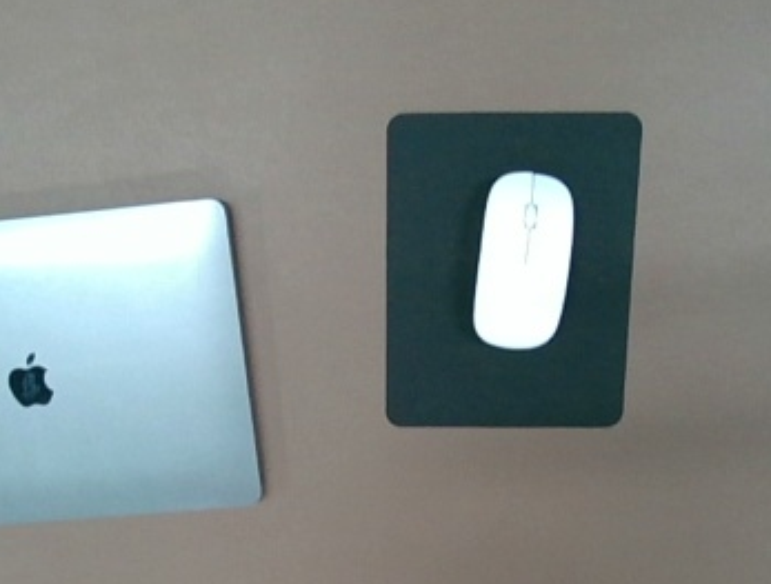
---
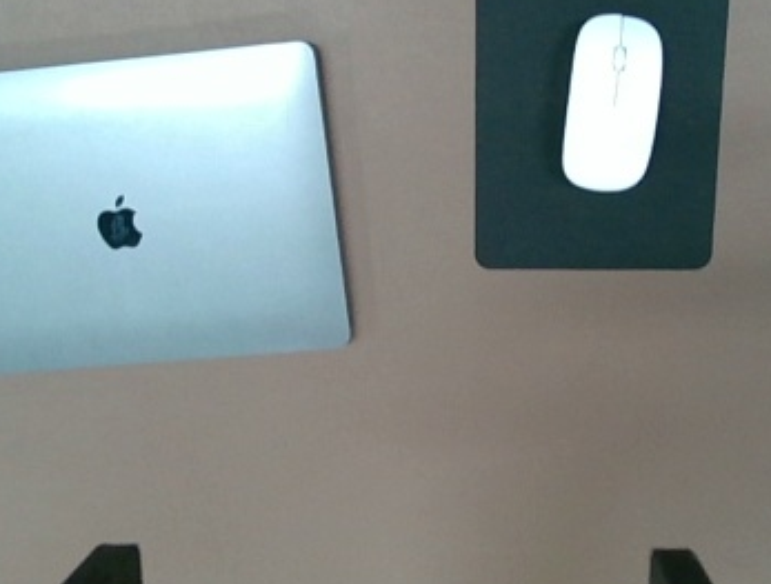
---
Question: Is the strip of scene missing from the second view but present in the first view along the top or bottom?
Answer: Top.

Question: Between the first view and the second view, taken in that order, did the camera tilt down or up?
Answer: Down.

